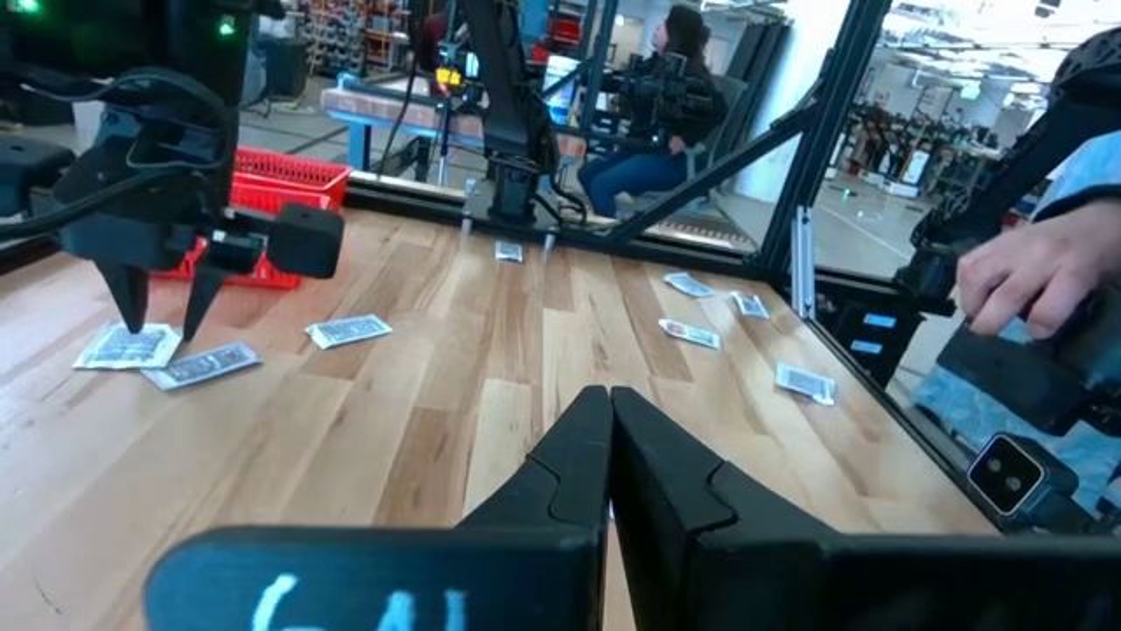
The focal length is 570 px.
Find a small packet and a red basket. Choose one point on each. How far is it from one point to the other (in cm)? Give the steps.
Small packet: pixel (796, 379), depth ≈ 54.6 cm
Red basket: pixel (258, 193), depth ≈ 57.0 cm
Gap across the image ≈ 56.4 cm
Depth gap = 57.0 - 54.6 = 2.4 cm
Distance = √(gap across the image² + depth gap²) = √(56.4² + 2.4²) = 56.5 cm
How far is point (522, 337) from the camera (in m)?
0.514
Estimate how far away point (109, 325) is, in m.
0.395
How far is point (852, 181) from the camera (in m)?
3.758
